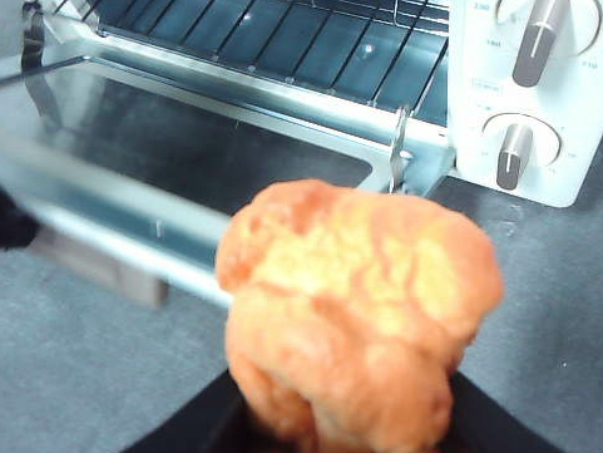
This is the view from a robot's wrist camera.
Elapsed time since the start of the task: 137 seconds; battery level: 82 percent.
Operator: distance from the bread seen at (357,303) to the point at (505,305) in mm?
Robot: 245 millimeters
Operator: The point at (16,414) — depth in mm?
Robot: 341 millimeters
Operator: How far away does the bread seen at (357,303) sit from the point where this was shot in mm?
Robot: 89 millimeters
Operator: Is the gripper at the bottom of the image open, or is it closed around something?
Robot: Closed around an object
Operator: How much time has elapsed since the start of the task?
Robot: 137 seconds
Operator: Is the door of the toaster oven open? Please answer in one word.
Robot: Yes
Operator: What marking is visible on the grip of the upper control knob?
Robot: A light-coloured line
